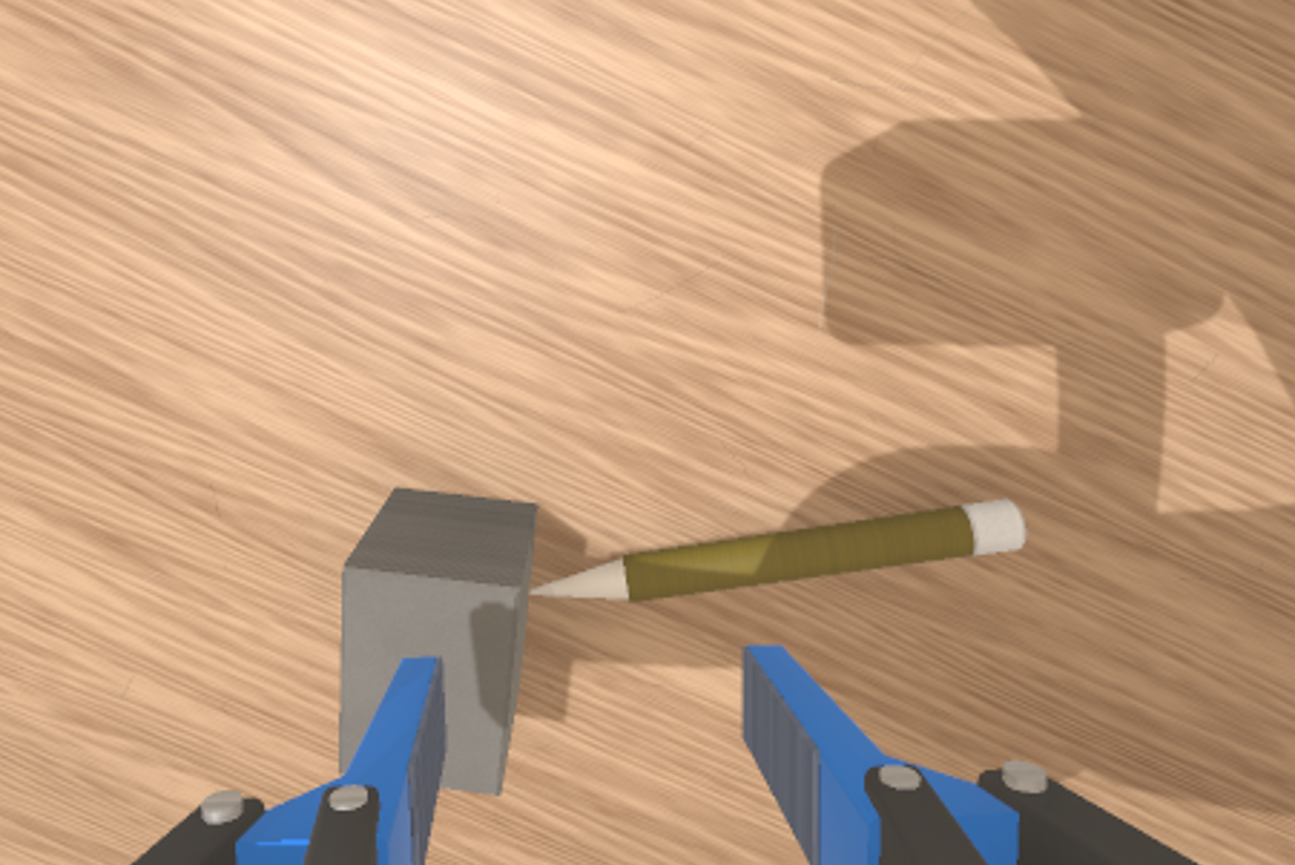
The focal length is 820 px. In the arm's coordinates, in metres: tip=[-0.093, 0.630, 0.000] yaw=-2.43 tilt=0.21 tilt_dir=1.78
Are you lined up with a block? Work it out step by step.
Block: at (446, 607)
Where the gripper would land: (597, 522)
Offset right in the image ≈ -0.032 m
Offset up in the image ≈ 0.001 m
Image right, in the arm's axes = (cos(yaw), sin(yaw)) = (cos(-2.43), sin(-2.43)) = (-0.757, -0.653)
Image up, in the arm's axes = (-sin(yaw), cos(yaw)) = (0.653, -0.757)
Move = offset right × image right + offset up × image up = -0.032 × (-0.757, -0.653) + 0.001 × (0.653, -0.757) = (0.025, 0.020) m
New position = tip + move = (-0.093, 0.630) + (0.025, 0.020) = (-0.068, 0.650) m
Distance to move = √(0.025² + 0.020²) = 0.032 m
Lined up (within 0.02 m)? 0.032 ≥ 0.02, so no
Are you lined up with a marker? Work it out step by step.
Marker: at (802, 553)
Where the gripper would land: (597, 522)
Offset right in the image ≈ 0.052 m
Offset up in the image ≈ -0.003 m
Image right, in the arm's axes = (cos(yaw), sin(yaw)) = (cos(-2.43), sin(-2.43)) = (-0.757, -0.653)
Image up, in the arm's axes = (-sin(yaw), cos(yaw)) = (0.653, -0.757)
Move = offset right × image right + offset up × image up = 0.052 × (-0.757, -0.653) + (-0.003) × (0.653, -0.757) = (-0.041, -0.032) m
New position = tip + move = (-0.093, 0.630) + (-0.041, -0.032) = (-0.134, 0.598) m
Distance to move = √((-0.041)² + (-0.032)²) = 0.052 m
Lined up (within 0.02 m)? 0.052 ≥ 0.02, so no
